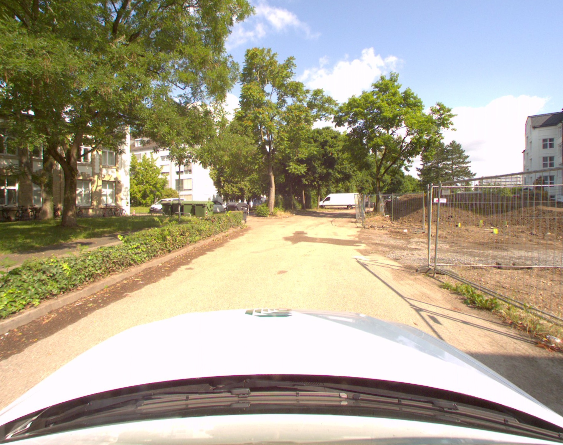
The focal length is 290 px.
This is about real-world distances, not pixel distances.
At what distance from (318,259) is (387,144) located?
56.6 ft

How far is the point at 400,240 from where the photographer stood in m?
13.3

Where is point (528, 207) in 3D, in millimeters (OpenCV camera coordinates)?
(14152, -929, 17327)

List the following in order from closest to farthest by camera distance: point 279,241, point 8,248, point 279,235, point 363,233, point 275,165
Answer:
point 8,248
point 279,241
point 279,235
point 363,233
point 275,165

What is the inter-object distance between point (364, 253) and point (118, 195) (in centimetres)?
2474

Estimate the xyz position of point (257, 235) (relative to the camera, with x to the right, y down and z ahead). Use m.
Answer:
(-1.21, 0.59, 13.84)

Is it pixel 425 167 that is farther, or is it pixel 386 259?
pixel 425 167

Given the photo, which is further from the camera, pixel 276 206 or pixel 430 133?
pixel 276 206

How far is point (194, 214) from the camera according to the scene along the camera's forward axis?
22503 millimetres

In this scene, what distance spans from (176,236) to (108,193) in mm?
22082

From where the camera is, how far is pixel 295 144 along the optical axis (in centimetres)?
2449

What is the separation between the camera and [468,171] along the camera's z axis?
232ft

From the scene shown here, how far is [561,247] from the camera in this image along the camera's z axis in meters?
11.1

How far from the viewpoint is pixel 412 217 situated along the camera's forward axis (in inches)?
803

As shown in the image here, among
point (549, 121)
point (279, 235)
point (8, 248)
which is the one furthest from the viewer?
point (549, 121)

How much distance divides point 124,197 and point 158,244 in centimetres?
2327

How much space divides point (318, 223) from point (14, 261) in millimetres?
17558

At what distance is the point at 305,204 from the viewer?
42486 millimetres

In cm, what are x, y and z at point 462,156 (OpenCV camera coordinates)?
(4511, -1647, 7359)

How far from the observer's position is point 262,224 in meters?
20.4

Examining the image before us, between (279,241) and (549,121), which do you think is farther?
(549,121)

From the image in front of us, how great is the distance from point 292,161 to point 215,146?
1475 centimetres

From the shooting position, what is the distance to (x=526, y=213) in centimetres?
1628
